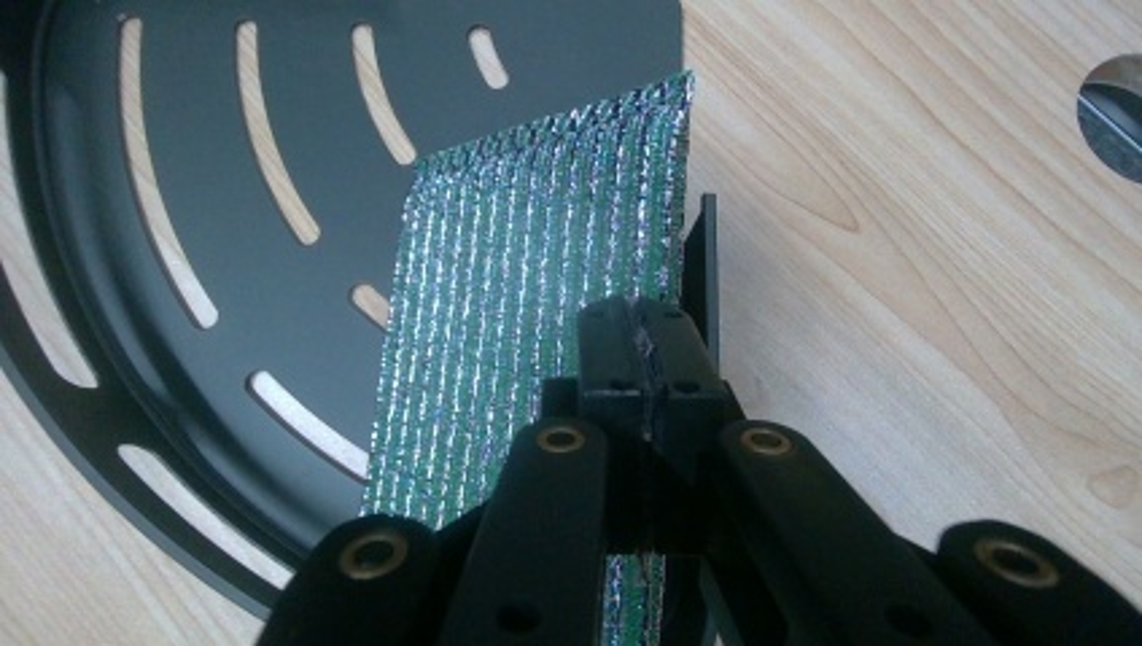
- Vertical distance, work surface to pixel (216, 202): 0 mm
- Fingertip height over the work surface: 67 mm
